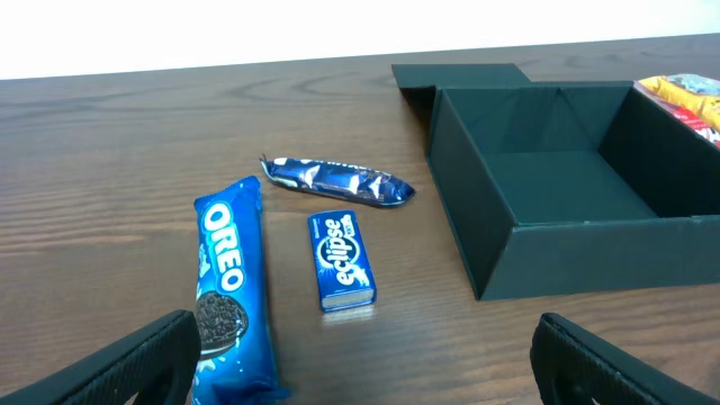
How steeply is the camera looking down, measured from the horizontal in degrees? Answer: 43 deg.
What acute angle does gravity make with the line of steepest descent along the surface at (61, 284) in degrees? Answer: 90 deg.
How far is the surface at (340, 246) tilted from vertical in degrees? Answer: 89 deg.
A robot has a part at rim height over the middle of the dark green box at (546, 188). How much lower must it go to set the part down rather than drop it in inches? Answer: 3.1 inches.
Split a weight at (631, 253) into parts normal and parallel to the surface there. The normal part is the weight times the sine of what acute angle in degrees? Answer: 4 deg.
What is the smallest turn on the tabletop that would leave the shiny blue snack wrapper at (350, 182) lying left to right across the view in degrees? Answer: 15 deg.
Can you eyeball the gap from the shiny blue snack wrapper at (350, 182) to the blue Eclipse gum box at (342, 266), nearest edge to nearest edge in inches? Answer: 1.1 inches.
